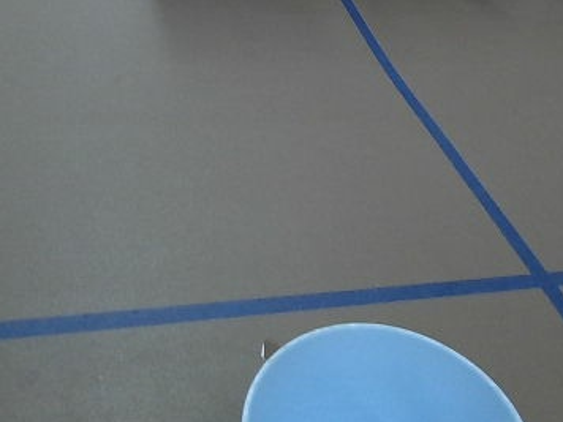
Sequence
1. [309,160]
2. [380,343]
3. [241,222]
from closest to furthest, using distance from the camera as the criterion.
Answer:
[380,343], [241,222], [309,160]

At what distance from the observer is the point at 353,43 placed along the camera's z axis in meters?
0.58

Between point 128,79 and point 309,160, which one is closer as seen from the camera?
point 309,160

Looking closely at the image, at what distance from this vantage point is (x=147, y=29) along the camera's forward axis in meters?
0.55

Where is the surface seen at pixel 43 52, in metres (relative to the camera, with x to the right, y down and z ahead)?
(-0.160, -0.107, 0.498)

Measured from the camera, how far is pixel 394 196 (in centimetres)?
41.8

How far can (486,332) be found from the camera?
13.43 inches

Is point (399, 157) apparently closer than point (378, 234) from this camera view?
No

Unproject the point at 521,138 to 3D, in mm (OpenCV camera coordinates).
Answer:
(164, -50, 492)

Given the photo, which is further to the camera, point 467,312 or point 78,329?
point 467,312

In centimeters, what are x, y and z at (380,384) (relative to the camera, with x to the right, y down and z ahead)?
(3.1, 5.4, 22.5)

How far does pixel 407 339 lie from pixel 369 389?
23 mm

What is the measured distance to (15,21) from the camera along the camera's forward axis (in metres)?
0.53

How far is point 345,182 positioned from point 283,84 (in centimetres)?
11.6

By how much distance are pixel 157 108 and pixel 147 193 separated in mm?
89

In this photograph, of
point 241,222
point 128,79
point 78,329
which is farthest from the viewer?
point 128,79

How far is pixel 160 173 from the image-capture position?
1.334 feet

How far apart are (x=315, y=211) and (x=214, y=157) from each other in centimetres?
7.1

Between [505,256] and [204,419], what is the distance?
0.19 m

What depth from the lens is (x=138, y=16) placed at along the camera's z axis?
0.56 m

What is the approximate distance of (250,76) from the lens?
511 mm

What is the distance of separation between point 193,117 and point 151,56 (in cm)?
8.4

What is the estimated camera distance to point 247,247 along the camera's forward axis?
0.37 metres
